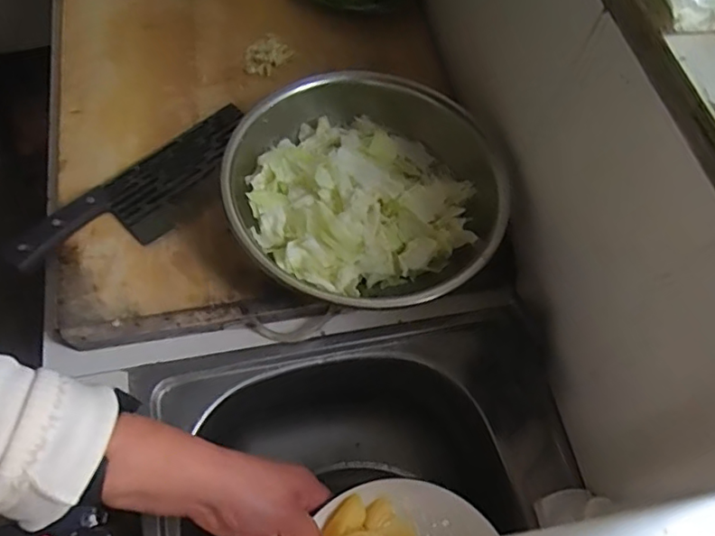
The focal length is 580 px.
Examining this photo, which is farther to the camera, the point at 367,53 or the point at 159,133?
the point at 367,53

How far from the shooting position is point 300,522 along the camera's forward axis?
437mm

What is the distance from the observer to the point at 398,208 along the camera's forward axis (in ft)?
2.00

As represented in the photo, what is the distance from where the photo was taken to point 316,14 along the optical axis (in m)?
0.83

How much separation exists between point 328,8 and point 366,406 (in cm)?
55.9

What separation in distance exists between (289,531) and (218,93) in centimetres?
54.5

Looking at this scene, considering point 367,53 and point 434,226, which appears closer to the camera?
point 434,226

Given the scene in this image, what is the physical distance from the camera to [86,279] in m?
0.60

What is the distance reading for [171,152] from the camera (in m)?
0.69

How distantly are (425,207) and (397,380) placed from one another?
225 millimetres

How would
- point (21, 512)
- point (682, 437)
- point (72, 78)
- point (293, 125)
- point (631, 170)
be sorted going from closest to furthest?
1. point (21, 512)
2. point (682, 437)
3. point (631, 170)
4. point (293, 125)
5. point (72, 78)

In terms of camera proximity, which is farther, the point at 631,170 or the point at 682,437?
the point at 631,170

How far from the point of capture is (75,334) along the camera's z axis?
57.1cm

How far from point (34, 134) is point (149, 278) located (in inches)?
51.82

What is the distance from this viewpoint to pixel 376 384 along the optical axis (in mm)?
714

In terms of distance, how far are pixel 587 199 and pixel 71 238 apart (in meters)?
0.55

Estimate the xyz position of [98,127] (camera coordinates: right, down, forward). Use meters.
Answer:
(-0.318, -0.173, 0.714)

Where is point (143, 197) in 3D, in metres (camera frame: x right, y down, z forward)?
(-0.240, -0.080, 0.651)

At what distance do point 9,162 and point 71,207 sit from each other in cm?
127.5

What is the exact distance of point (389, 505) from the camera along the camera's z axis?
481 mm

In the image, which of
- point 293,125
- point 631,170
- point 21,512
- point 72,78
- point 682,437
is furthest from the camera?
point 72,78

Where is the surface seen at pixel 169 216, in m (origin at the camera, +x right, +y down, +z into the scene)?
(-0.207, -0.057, 0.639)

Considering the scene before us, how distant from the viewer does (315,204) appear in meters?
0.60
